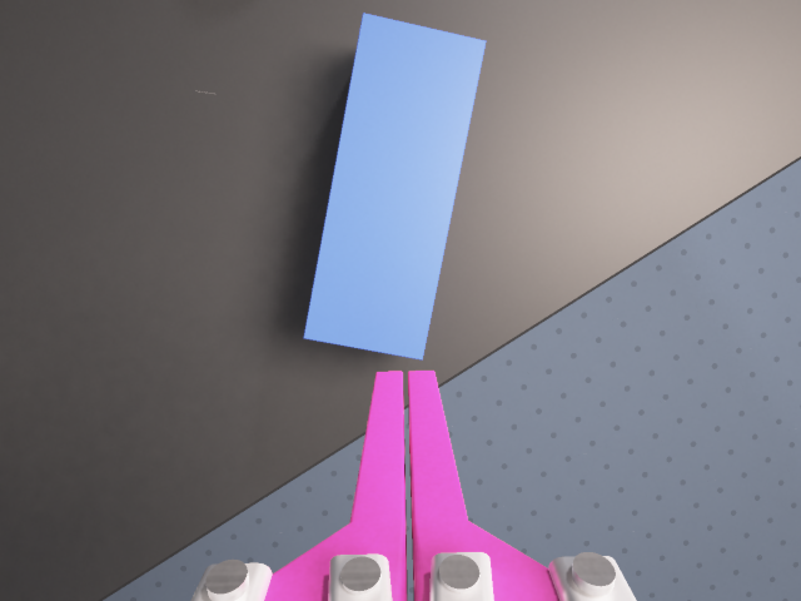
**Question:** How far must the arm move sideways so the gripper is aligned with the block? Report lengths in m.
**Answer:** 0.004 m left

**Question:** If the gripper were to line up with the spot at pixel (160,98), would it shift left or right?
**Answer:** left

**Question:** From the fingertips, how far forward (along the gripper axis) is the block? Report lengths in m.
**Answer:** approximately 0.142 m

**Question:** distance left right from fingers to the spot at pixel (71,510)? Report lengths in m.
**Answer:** 0.175 m left

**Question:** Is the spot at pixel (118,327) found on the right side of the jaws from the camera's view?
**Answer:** no

